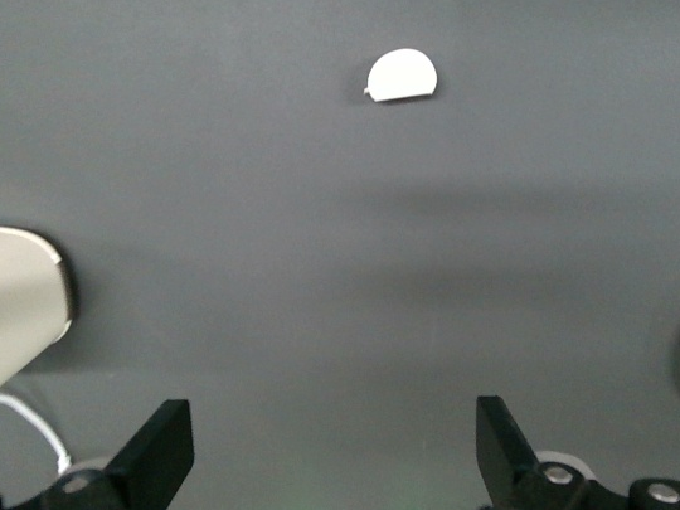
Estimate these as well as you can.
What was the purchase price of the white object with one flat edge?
The price of that object cannot be determined from the photo.

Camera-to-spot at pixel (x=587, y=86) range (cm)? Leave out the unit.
46.1

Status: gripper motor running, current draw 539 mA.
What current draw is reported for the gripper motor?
The reported current draw is 539 mA.

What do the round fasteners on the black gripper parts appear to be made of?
Shiny metal

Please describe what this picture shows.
The picture shows a plain grey surface with a small white half-round object near the top, a partly visible pale rounded object and a white cable at the left, and two black gripper fingers at the bottom.

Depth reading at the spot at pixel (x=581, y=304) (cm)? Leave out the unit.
54.0

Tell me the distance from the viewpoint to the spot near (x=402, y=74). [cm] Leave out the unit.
45.0

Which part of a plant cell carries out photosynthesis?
The chloroplast

